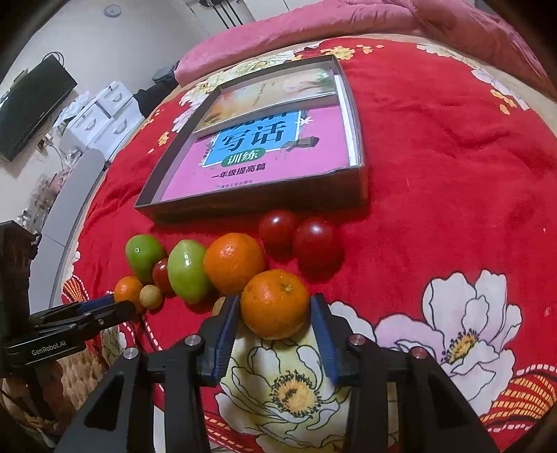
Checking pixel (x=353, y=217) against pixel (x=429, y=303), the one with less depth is pixel (x=429, y=303).
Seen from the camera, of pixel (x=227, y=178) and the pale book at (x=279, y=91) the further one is the pale book at (x=279, y=91).
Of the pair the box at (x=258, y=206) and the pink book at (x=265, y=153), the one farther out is the pink book.
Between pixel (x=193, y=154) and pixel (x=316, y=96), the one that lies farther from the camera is pixel (x=193, y=154).
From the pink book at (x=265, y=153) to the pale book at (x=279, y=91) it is 6 in.
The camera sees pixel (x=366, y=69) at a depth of 9 in.
